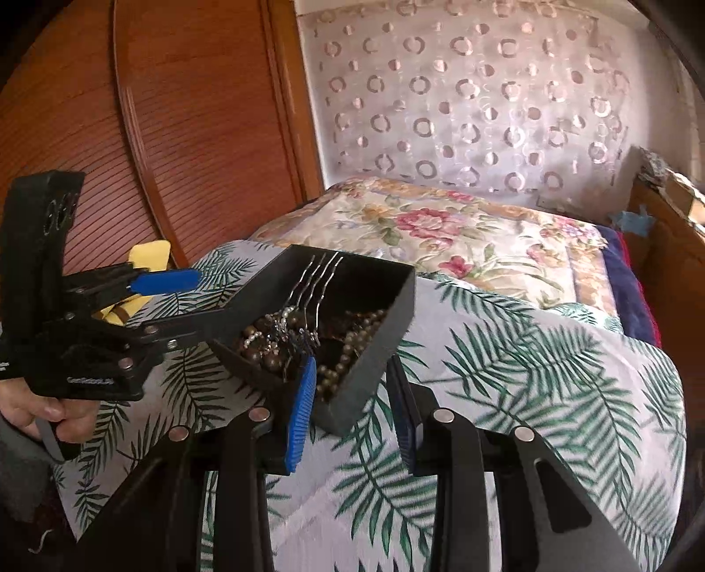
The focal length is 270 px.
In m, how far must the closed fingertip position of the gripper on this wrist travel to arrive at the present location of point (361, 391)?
0.044

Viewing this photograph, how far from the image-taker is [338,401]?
0.451ft

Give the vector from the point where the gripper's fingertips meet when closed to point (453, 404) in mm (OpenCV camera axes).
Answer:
(72, 41, 44)

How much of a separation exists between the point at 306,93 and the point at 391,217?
1.547 m

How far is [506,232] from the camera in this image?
0.893 m

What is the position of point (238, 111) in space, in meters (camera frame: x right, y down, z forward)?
(-0.453, -0.744, 0.835)

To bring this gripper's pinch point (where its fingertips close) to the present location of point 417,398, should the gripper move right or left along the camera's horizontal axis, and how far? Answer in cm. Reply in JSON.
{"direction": "right", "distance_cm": 2.2}

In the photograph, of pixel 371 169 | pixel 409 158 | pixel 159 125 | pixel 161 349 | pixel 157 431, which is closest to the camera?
pixel 161 349

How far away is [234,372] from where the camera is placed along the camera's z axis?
0.206m

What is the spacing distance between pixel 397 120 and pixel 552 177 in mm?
1180

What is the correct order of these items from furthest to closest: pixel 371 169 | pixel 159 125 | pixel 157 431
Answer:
pixel 371 169 > pixel 159 125 > pixel 157 431

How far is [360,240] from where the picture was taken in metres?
0.929

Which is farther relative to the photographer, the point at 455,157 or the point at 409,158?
the point at 409,158

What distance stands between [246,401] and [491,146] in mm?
1965

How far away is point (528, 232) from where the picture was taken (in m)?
0.873

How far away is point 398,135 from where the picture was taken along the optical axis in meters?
1.737

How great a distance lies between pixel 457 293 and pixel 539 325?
9.0 cm

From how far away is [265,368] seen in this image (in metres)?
0.196

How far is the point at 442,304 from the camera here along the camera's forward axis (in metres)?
0.249

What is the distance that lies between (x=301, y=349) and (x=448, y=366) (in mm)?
115

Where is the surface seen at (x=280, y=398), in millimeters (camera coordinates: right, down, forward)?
(-25, 36, 88)

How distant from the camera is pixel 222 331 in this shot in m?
0.148

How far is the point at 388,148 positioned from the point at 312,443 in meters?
2.097

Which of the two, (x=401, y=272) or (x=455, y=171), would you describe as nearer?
(x=401, y=272)

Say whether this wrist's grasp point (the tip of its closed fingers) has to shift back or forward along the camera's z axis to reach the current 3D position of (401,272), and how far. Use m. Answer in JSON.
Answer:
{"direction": "forward", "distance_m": 0.079}

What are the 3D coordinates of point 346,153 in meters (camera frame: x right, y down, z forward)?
(-0.036, -1.177, 2.023)

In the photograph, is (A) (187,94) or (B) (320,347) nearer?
(B) (320,347)
